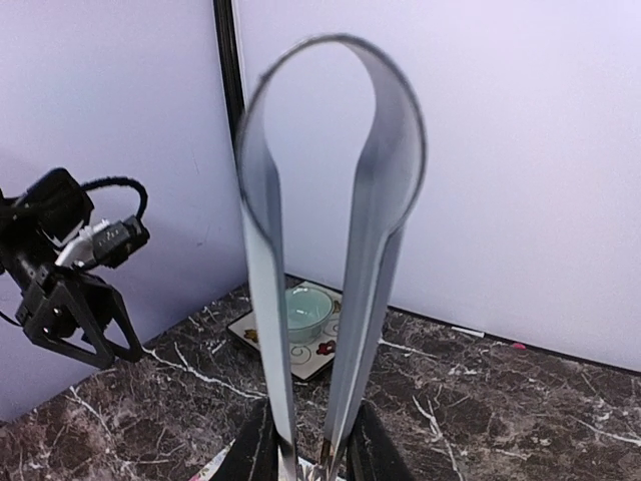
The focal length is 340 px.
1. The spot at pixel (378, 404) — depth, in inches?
16.6 inches.
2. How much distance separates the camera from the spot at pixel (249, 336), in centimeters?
56.7 centimeters.
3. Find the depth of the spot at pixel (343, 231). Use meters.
0.667 meters.
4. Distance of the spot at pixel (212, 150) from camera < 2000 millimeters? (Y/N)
Y.
